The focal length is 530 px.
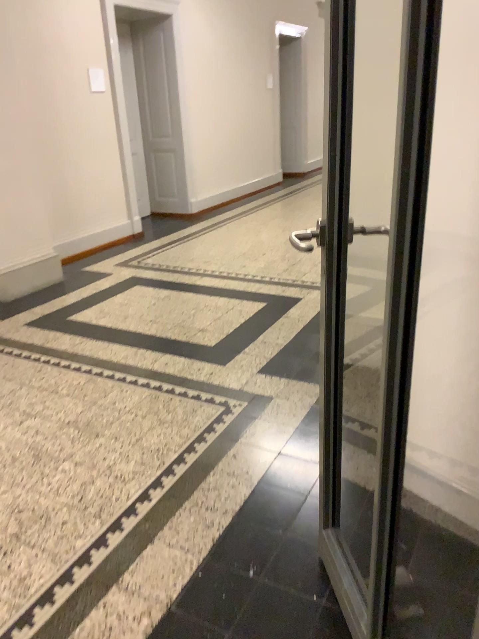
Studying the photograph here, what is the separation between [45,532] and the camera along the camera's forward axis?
6.08 feet

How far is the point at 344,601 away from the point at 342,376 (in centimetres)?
91

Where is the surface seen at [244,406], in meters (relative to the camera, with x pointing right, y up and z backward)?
(0.03, -0.46, -2.57)

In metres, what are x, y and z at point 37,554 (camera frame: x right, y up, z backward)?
(-0.67, -0.80, -1.76)

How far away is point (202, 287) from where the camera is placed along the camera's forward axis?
14.1 feet

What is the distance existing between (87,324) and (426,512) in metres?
2.55

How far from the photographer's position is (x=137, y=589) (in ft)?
5.29

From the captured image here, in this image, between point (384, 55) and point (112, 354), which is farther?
point (112, 354)

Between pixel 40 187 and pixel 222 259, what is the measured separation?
1.70 m

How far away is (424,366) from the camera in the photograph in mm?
1787

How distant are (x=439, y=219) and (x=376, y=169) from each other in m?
1.09

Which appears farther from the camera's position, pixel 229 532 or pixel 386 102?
pixel 386 102

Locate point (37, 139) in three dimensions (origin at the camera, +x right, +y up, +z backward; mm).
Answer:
(-1693, 1453, -4469)

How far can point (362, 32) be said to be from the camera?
7.66 ft

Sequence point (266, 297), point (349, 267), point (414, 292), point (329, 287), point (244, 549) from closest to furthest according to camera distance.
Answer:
point (414, 292), point (329, 287), point (244, 549), point (349, 267), point (266, 297)

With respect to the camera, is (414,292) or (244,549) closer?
(414,292)

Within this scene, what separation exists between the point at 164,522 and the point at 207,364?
1234 mm

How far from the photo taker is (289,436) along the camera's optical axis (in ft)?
7.58

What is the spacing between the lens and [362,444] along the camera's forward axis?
94.1 inches

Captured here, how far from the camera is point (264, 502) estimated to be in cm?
194

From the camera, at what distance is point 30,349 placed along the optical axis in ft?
10.8

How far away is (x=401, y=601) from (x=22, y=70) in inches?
176

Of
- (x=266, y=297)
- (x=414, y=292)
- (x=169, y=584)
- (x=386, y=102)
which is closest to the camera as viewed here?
(x=414, y=292)
